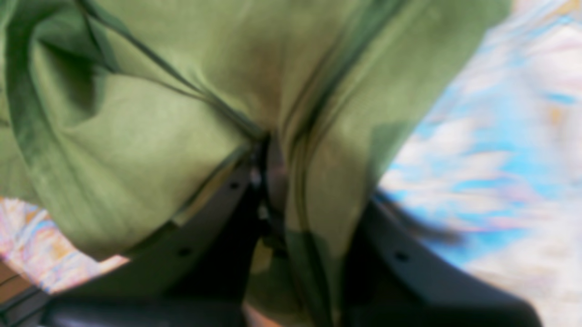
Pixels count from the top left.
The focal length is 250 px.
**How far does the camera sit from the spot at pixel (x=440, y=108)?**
about 109 mm

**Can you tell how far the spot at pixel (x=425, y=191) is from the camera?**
about 120 mm

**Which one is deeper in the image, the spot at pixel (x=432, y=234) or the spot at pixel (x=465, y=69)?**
the spot at pixel (x=432, y=234)

